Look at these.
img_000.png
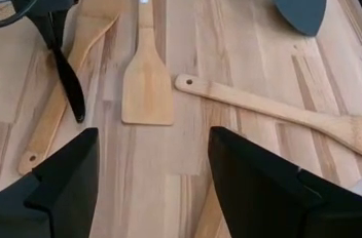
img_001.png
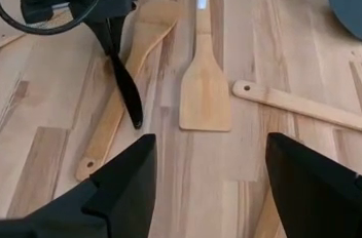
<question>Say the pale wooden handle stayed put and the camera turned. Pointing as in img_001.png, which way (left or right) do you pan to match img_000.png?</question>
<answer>right</answer>
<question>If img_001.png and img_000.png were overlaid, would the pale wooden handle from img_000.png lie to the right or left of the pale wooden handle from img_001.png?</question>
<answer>left</answer>
